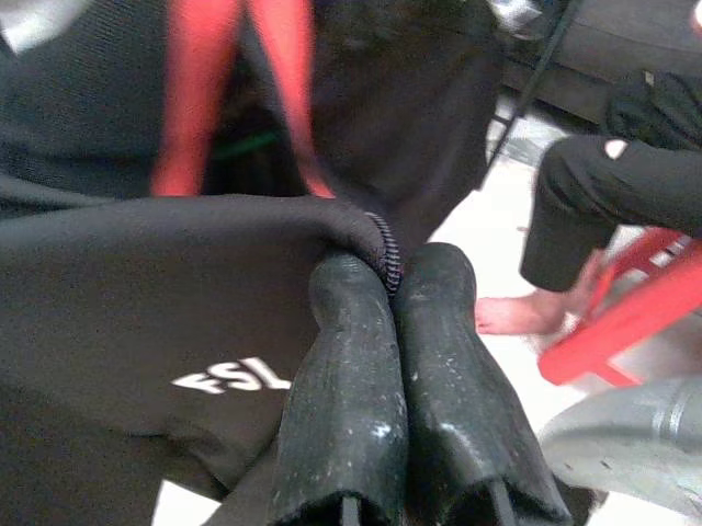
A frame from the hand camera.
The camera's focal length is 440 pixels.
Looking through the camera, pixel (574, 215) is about 76 centimetres away.
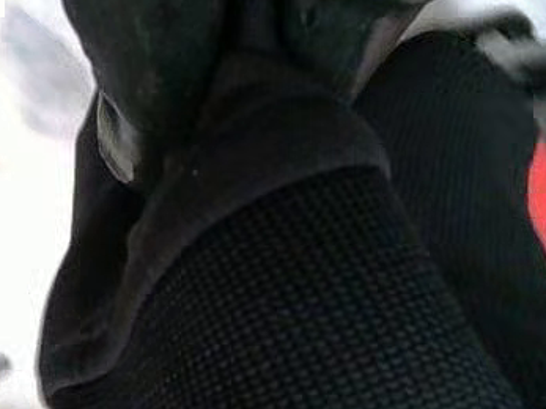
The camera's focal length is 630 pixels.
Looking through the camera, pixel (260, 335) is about 6 centimetres away.
